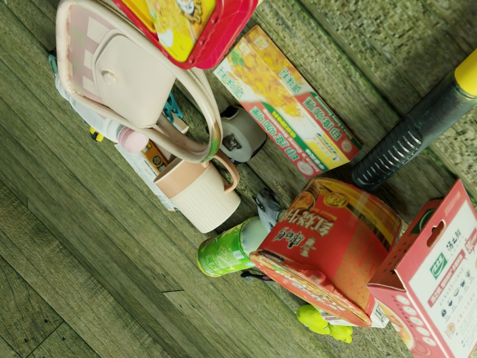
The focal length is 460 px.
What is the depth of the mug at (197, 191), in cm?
67.1
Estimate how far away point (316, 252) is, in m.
0.431
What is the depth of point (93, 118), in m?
0.654
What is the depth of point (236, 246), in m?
0.710
